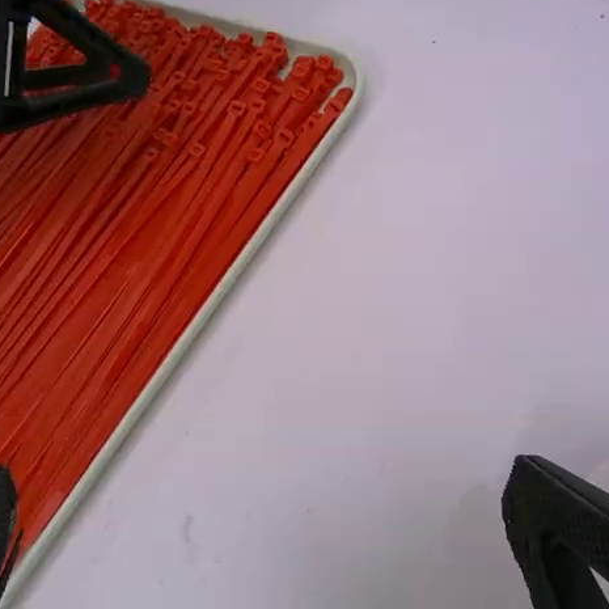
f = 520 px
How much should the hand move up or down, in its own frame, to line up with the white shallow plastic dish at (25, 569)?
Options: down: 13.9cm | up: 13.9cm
down: 13.9cm
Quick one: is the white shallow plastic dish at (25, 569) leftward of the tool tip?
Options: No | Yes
Yes
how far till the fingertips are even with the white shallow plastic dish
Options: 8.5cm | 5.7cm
8.5cm
